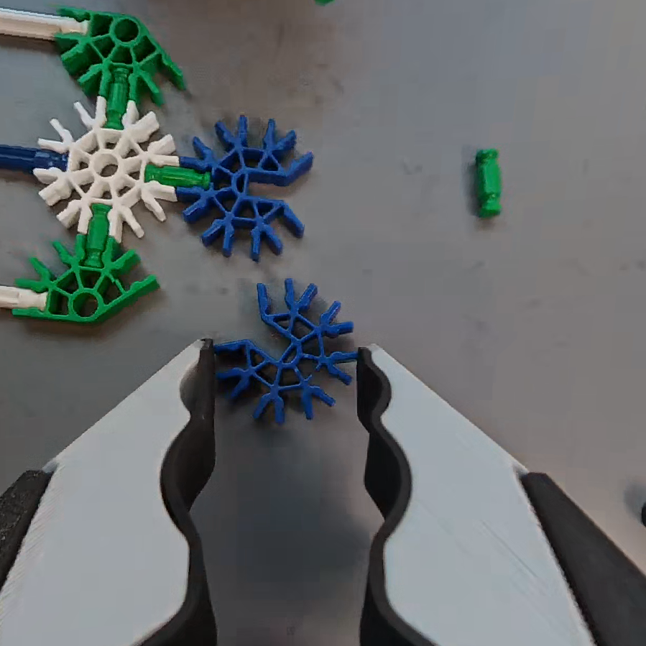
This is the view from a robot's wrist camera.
Question: Camera-to-assembly seen at (109, 167) range? Round it. Reply in plain English.
Answer: Depth: 0.17 meters.

Question: Which is more close to camera, the surface at (478, 505) or the surface at (119, 11)? Reply in plain English.
Answer: The surface at (478, 505) is closest.

Question: Which is nearest the camera out of the surface at (506, 37) and the surface at (257, 405)? Reply in plain English.
Answer: That would be the surface at (257, 405).

Question: What's the 3D distance the assembly seen at (109, 167) to the loose blue connector seen at (292, 358)? Round it. Reply in plain English.
Answer: Roughly 0.07 meters in a straight line.

